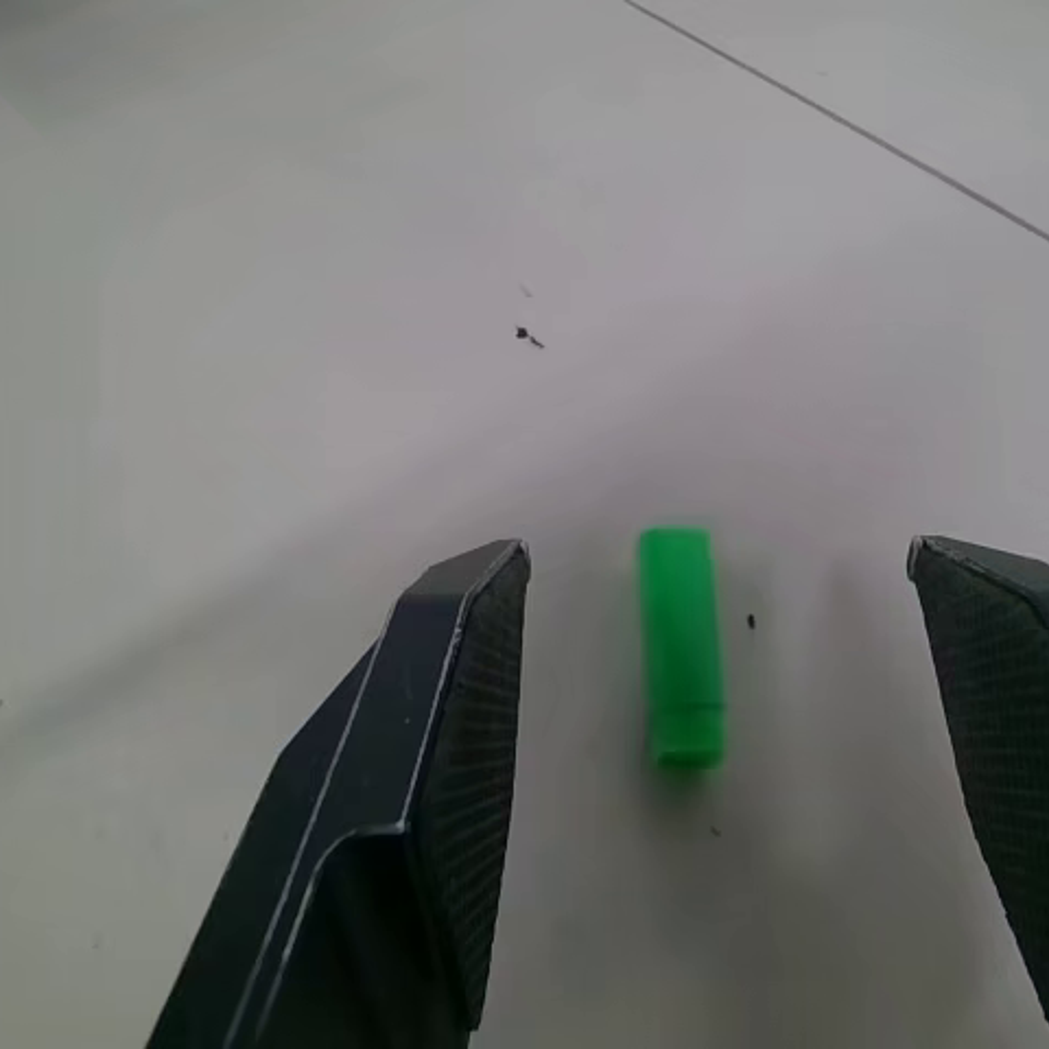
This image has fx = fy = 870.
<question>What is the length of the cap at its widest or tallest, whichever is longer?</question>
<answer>about 32 mm</answer>
